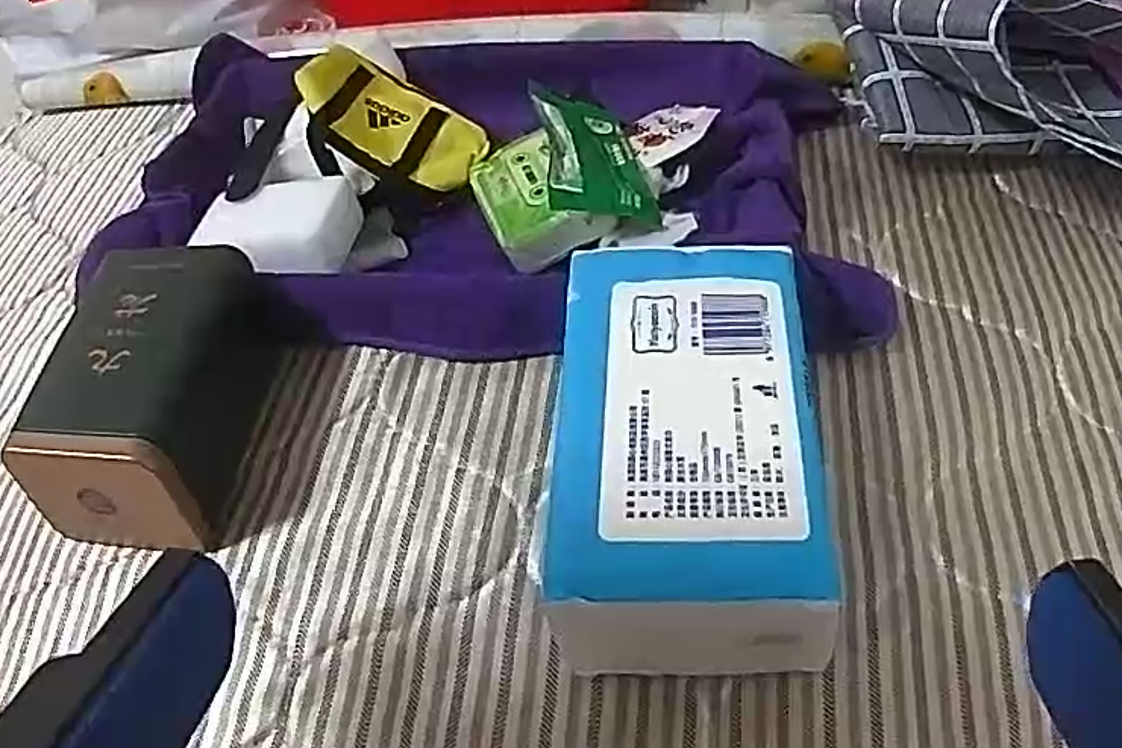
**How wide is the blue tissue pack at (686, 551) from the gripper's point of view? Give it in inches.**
3.4 in

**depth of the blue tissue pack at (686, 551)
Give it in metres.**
0.271 m

